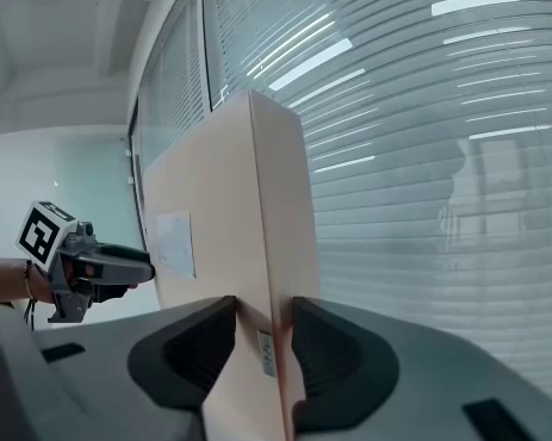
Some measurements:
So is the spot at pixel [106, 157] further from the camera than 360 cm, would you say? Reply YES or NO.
NO
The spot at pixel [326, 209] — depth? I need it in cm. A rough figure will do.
27
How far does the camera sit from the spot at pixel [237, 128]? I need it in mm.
96
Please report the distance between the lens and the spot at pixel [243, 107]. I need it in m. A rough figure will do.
0.09
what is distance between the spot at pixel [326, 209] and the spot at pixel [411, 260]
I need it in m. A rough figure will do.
0.14
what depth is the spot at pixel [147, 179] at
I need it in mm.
166
